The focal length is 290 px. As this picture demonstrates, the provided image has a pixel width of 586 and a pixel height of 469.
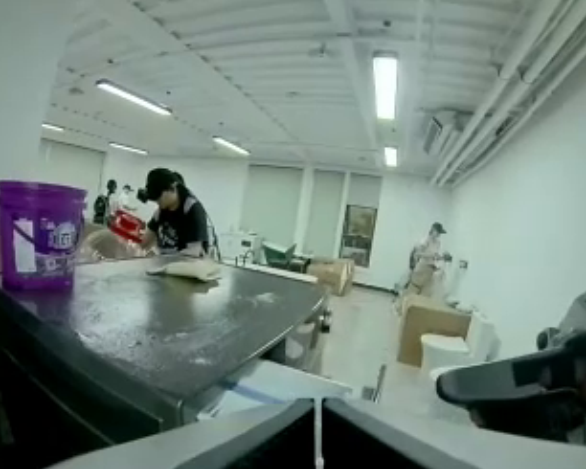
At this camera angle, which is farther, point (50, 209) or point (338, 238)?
point (338, 238)

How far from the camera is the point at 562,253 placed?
1441mm

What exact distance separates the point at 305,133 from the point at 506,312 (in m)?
3.847

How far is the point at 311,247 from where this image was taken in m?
4.793

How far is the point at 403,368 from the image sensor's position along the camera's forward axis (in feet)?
8.603

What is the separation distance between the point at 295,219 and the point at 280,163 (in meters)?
1.012

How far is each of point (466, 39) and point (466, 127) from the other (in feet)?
3.774

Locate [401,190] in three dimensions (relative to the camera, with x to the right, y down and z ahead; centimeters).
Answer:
(177.7, -75.3, 458.8)

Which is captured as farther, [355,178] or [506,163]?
[355,178]

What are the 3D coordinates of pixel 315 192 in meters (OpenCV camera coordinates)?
(0.364, -0.712, 4.839)

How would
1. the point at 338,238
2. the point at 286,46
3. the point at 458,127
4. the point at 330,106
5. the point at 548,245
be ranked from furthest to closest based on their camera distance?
the point at 338,238, the point at 330,106, the point at 458,127, the point at 286,46, the point at 548,245

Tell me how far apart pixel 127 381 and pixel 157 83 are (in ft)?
13.928

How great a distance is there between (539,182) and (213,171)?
4.707 m

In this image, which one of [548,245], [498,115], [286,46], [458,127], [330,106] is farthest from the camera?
[330,106]

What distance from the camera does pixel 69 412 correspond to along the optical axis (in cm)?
28.3

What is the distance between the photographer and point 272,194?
4.923 meters

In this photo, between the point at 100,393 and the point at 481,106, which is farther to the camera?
the point at 481,106

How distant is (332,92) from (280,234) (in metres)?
2.395

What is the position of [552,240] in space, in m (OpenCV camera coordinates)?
(1.812, 0.001, 1.592)

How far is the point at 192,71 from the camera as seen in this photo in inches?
123.89

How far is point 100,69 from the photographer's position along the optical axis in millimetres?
3082

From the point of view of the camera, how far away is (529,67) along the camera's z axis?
1453 mm

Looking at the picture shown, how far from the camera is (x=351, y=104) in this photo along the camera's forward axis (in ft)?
11.545
